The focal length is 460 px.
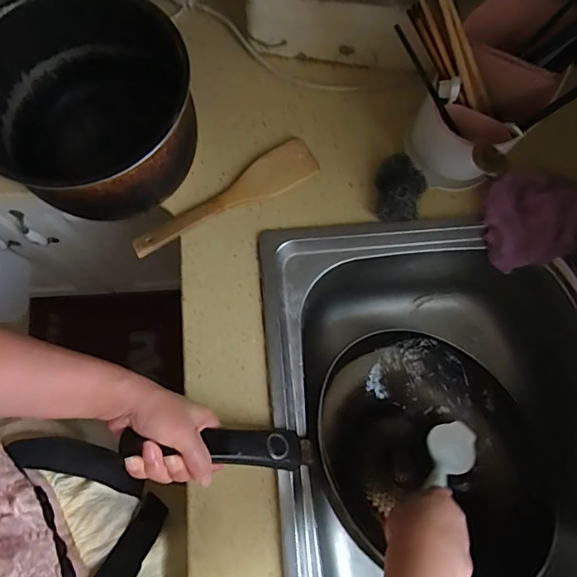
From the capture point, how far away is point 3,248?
79.0cm

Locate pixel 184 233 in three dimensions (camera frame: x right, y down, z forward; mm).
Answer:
(-126, -67, 556)

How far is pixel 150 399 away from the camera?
405 mm

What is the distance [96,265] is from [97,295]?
7.76 inches

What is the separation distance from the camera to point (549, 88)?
1.465ft

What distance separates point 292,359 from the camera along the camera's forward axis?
1.737 ft

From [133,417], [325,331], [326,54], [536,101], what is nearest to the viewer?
[133,417]

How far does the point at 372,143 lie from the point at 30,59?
416 mm

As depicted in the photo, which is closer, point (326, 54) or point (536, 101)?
point (536, 101)

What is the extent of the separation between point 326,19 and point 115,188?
315 millimetres

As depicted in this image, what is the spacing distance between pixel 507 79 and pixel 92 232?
26.95 inches

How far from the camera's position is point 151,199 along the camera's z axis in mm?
520

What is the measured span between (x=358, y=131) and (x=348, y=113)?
0.027 metres

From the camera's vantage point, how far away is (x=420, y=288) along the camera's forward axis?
683 mm

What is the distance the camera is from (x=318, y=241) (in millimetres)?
554

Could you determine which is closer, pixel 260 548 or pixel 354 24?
pixel 260 548

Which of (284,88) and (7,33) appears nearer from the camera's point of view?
(7,33)

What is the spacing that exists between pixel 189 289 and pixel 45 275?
66.8cm

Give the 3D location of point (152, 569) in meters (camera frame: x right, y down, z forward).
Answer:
(-0.137, 0.283, 0.463)

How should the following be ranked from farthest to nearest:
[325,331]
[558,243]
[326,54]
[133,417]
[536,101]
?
[325,331] → [326,54] → [558,243] → [536,101] → [133,417]

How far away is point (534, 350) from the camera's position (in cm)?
67.5

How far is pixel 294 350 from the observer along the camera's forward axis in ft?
1.746

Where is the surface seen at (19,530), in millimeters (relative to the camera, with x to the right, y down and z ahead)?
(-158, 142, 269)
